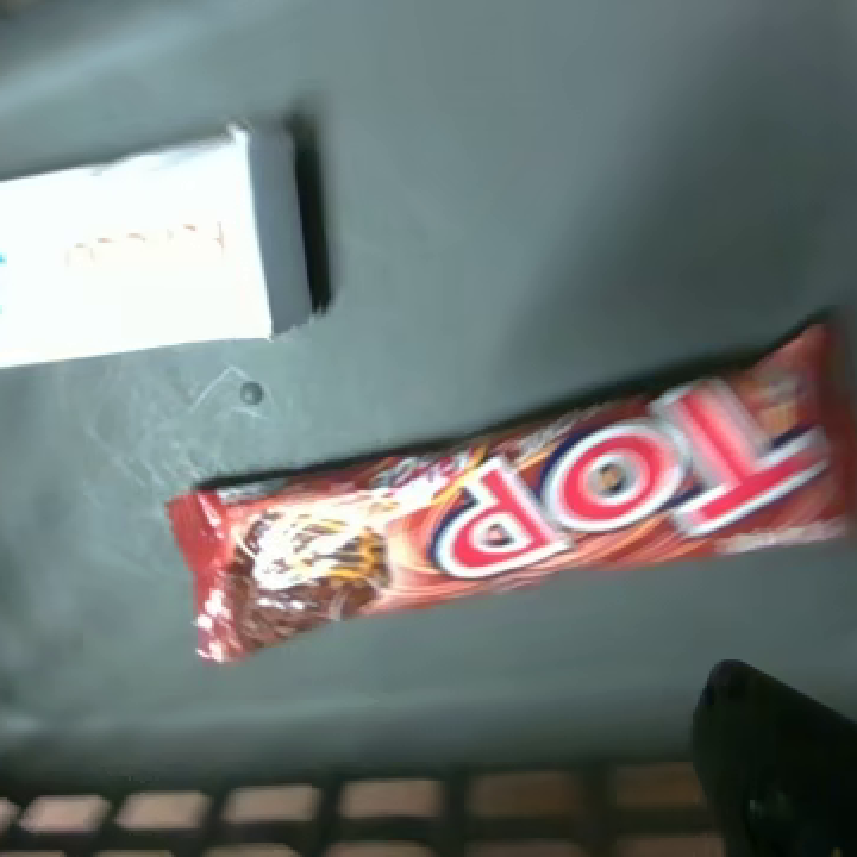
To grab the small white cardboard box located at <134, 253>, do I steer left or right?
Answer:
left
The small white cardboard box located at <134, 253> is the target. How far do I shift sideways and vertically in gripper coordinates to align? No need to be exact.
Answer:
2 in to the left, 1 in up
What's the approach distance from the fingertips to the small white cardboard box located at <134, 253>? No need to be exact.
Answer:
around 5 in
